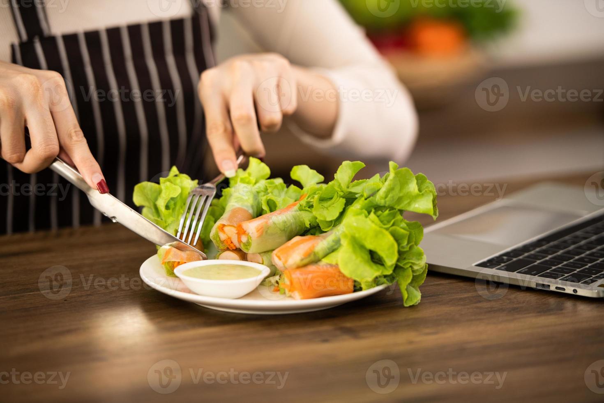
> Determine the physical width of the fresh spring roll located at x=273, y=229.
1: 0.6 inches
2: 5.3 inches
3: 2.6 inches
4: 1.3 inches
4
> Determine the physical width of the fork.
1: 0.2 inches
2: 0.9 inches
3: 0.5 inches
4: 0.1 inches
2
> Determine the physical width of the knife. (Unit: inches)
0.8 inches
